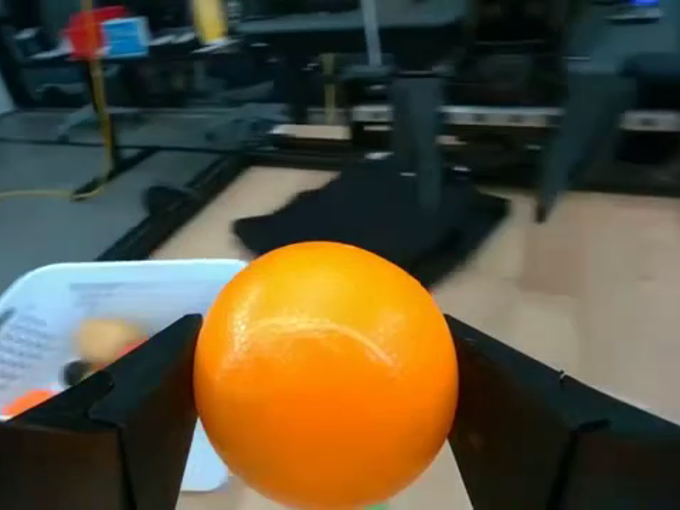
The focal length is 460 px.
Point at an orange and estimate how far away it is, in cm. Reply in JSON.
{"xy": [325, 354], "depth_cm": 7.4}
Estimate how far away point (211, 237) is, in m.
0.547
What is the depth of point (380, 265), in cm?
9.0
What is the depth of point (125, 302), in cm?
38.6
